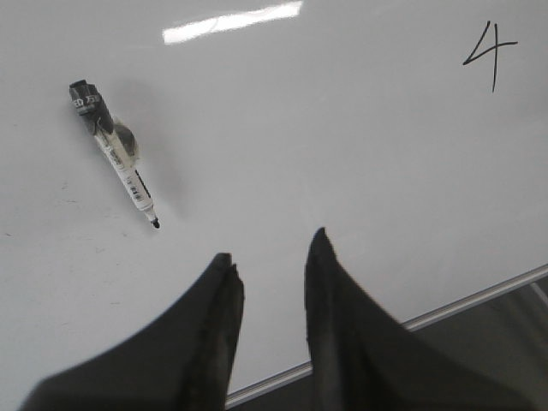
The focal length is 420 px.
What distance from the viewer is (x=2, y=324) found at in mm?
377

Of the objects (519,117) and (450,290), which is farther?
(450,290)

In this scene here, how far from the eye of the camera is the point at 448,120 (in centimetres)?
44.8

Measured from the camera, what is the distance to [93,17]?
32.8cm

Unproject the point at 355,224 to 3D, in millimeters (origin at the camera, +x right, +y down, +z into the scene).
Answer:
(88, 41, 454)

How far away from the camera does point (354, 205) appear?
0.447 meters

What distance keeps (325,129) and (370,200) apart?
0.096 m

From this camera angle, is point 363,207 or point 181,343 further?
point 363,207

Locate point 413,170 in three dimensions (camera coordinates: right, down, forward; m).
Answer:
(0.150, -0.017, 0.453)

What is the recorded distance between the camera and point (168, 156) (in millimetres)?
376

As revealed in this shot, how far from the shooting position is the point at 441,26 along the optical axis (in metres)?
0.415

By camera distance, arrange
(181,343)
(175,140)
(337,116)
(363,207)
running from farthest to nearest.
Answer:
(363,207), (337,116), (175,140), (181,343)

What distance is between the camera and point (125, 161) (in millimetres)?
344

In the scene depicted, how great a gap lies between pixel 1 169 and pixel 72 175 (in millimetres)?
52

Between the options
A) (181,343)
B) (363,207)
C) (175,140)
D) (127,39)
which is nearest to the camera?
(181,343)

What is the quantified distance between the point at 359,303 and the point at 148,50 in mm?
318

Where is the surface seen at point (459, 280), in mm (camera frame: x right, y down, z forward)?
(225, 115, 516)

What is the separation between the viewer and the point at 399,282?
1.615ft

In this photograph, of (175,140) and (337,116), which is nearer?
(175,140)

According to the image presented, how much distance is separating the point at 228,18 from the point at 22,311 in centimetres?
31.5

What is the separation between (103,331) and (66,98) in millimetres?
221

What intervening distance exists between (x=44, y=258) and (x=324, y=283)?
35.2 centimetres

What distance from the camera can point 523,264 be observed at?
0.537 meters
